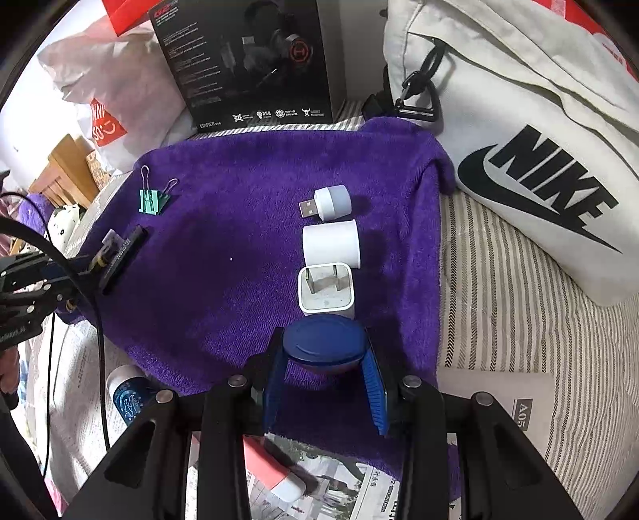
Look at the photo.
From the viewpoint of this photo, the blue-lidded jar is 10.4 centimeters away.
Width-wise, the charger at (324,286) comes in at 2.7 centimeters.
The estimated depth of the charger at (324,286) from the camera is 12.1 centimeters.
